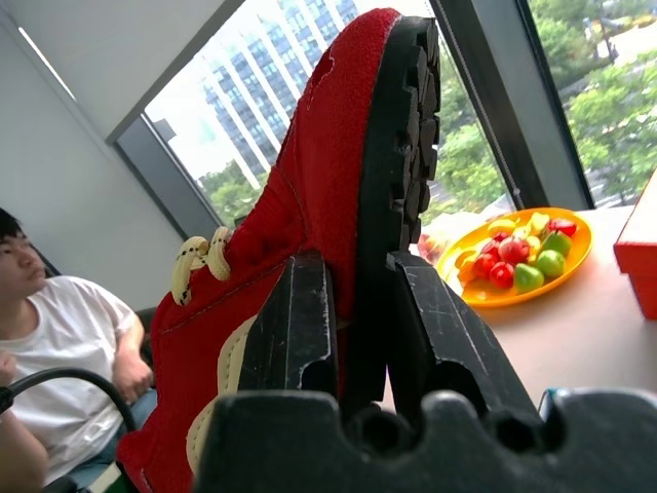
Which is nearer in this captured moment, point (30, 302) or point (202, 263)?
point (202, 263)

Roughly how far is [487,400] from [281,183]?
0.082 m

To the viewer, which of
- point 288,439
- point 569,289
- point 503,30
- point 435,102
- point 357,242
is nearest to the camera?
point 288,439

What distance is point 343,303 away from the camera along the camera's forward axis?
0.086 m

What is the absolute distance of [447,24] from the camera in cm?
71.2

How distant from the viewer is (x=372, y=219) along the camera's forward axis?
0.288 feet

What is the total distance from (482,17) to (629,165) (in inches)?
22.20

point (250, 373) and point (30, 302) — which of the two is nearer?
point (250, 373)

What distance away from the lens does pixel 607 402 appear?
0.055 meters

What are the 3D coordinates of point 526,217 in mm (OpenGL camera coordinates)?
(249, 38, -497)

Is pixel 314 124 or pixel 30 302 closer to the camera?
pixel 314 124

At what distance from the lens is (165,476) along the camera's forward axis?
0.147m

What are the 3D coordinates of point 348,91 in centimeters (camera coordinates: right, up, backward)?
(0.6, 3.7, -9.5)

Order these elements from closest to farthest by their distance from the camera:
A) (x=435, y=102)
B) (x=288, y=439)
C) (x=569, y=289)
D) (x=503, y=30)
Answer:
(x=288, y=439) → (x=435, y=102) → (x=569, y=289) → (x=503, y=30)

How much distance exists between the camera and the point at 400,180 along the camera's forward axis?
3.48 inches

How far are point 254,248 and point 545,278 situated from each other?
0.395 metres

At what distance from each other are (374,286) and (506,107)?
2.644 ft

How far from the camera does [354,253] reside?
0.087 meters

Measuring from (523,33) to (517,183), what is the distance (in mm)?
292

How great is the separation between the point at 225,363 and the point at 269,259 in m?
0.033

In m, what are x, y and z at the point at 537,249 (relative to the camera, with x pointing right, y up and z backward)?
(0.238, -0.001, -0.450)

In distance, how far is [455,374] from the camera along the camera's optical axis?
63mm

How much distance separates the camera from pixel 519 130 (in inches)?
30.86
